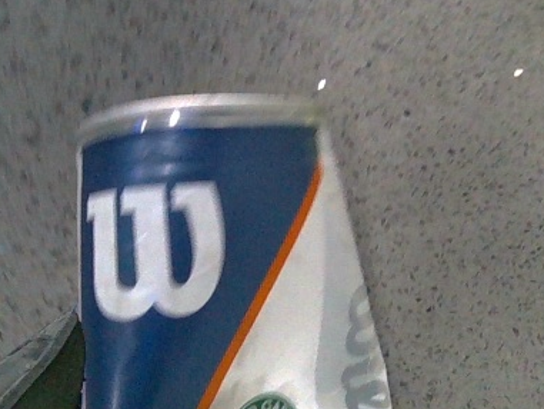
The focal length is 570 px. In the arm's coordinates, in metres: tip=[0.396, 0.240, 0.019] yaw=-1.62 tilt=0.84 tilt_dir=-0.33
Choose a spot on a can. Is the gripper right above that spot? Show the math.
Can: at (224, 339)
Spot straight below the gripper: (254, 339)
Gap right in the image ≈ -0.008 m
Gap up in the image ≈ 0.000 m
Image right, in the arm's axes = (cos(yaw), sin(yaw)) = (cos(-1.62), sin(-1.62)) = (-0.049, -0.999)
Image up, in the arm's axes = (-sin(yaw), cos(yaw)) = (0.999, -0.049)
Move = gap right × image right + gap up × image up = -0.008 × (-0.049, -0.999) + 0.000 × (0.999, -0.049) = (0.000, 0.008) m
Target = tip + move = (0.396, 0.240) + (0.000, 0.008) = (0.396, 0.248) m
Length of the move = √(0.000² + 0.008²) = 0.008 m
Lined up (within 0.02 m)? 0.008 < 0.02, so yes
